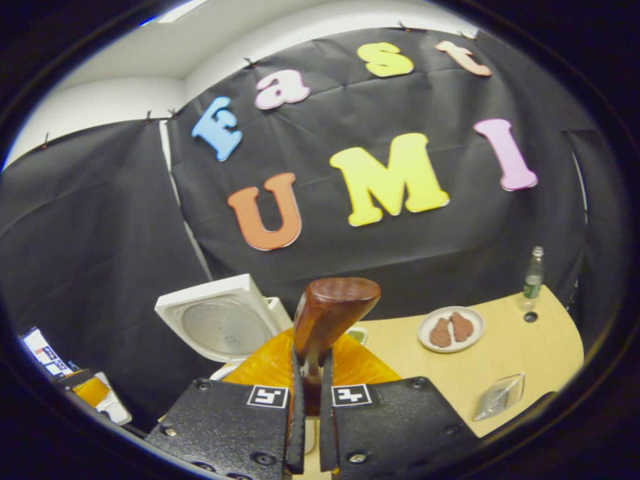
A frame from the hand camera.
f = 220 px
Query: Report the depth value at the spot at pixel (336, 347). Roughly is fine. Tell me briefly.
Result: The spot at pixel (336, 347) sits 11 cm from the camera.
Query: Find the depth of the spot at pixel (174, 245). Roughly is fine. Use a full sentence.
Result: Measured from the camera, the spot at pixel (174, 245) is 77 cm away.
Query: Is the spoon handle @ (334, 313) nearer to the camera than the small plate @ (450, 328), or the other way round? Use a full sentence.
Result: Between the small plate @ (450, 328) and the spoon handle @ (334, 313), the lens is nearest to the spoon handle.
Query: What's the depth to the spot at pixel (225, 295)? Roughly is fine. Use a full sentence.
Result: From the lens, the spot at pixel (225, 295) is about 30 cm away.
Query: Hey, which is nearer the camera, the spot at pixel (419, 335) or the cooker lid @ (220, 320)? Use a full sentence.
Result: In the comparison between the spot at pixel (419, 335) and the cooker lid @ (220, 320), the closer to the camera is the cooker lid @ (220, 320).
